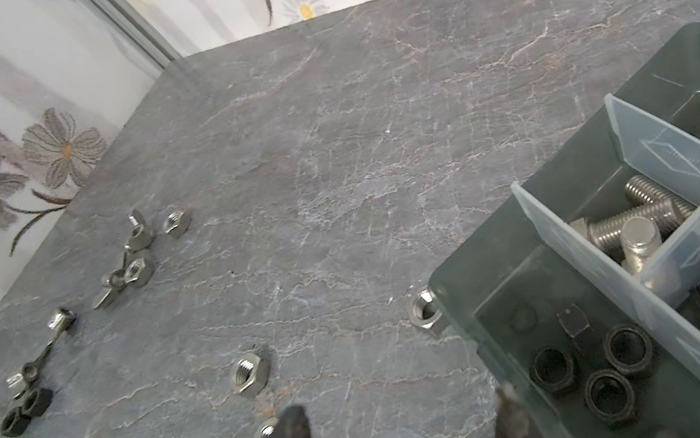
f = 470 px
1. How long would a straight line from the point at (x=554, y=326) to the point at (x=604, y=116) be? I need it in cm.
10.6 centimetres
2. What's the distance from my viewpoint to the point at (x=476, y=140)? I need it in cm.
34.1 centimetres
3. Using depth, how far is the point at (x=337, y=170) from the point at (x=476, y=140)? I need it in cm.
12.7 centimetres
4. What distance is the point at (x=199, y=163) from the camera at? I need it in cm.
55.8 centimetres
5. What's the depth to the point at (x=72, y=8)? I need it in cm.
72.9 centimetres
